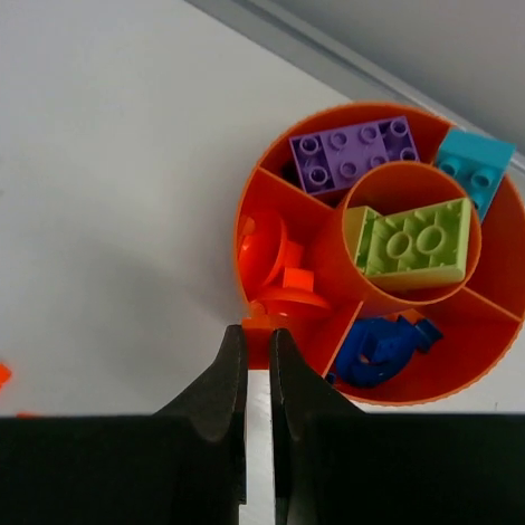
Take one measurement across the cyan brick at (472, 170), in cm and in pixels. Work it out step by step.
True span ≈ 3.2 cm
Edge pixels: (437, 154), (500, 183)
Span in the image = sqrt((500 - 437)^2 + (183 - 154)^2) = 69 px
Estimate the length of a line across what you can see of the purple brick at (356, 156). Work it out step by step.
True span ≈ 6.3 cm
Edge pixels: (296, 168), (415, 145)
Span in the image = sqrt((415 - 296)^2 + (168 - 145)^2) = 121 px
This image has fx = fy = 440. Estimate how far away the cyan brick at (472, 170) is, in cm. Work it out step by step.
Distance from the camera = focal length * true span / span in the image = 440 * 3.2 / 69 = 20.4 cm
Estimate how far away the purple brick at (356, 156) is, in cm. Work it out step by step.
Distance from the camera = focal length * true span / span in the image = 440 * 6.3 / 121 = 22.9 cm
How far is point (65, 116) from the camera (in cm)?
29.8
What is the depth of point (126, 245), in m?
0.29
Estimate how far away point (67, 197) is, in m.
0.29
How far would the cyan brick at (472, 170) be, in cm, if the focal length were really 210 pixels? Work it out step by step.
Distance from the camera = focal length * true span / span in the image = 210 * 3.2 / 69 = 9.7 cm
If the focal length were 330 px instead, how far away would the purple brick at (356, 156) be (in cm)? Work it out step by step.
Distance from the camera = focal length * true span / span in the image = 330 * 6.3 / 121 = 17.2 cm
